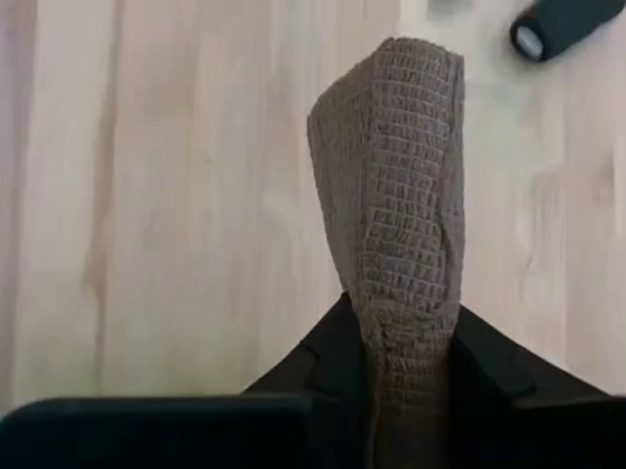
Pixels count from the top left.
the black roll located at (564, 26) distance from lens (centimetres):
28.1
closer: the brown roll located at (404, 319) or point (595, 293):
brown roll located at (404, 319)
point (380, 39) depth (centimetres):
29.4
